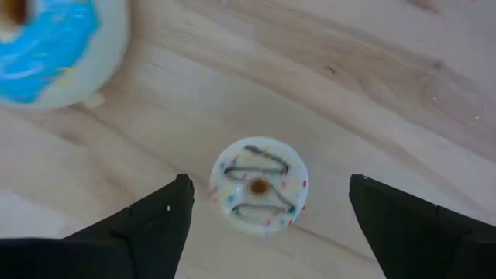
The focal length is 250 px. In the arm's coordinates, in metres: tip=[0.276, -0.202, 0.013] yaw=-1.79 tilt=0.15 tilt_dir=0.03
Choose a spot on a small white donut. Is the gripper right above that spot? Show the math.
Small white donut: pixel (260, 186)
Where the gripper would land: (272, 179)
Offset right in the image ≈ -0.005 m
Offset up in the image ≈ -0.003 m
Image right, in the arm's axes = (cos(yaw), sin(yaw)) = (cos(-1.79), sin(-1.79)) = (-0.217, -0.976)
Image up, in the arm's axes = (-sin(yaw), cos(yaw)) = (0.976, -0.217)
Move = offset right × image right + offset up × image up = -0.005 × (-0.217, -0.976) + (-0.003) × (0.976, -0.217) = (-0.002, 0.006) m
New position = tip + move = (0.276, -0.202) + (-0.002, 0.006) = (0.274, -0.196) m
Distance to move = √((-0.002)² + 0.006²) = 0.006 m
Lined up (within 0.02 m)? 0.006 < 0.02, so yes
